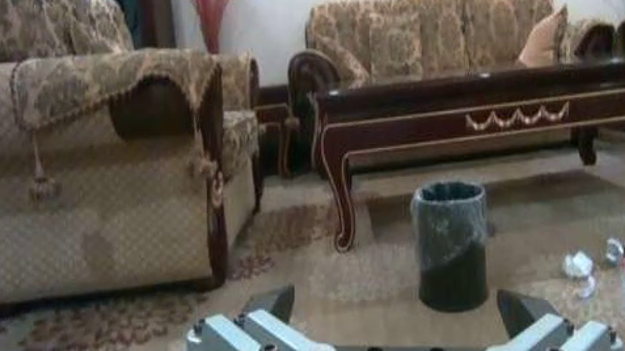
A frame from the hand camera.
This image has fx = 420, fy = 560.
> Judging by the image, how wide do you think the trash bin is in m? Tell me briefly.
Something like 0.21m.
